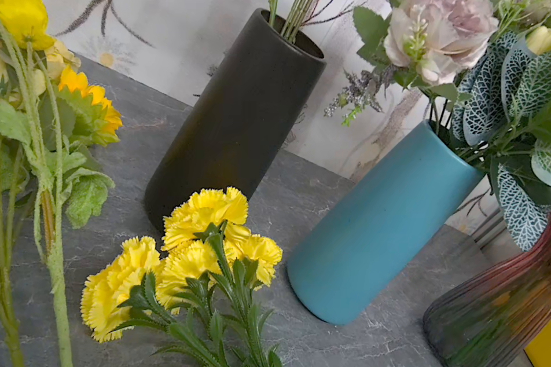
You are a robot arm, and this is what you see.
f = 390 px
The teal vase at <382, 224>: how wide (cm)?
Roughly 8.2 cm
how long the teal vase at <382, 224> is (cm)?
Roughly 19.9 cm
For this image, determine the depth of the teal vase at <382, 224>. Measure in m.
Roughly 0.356 m
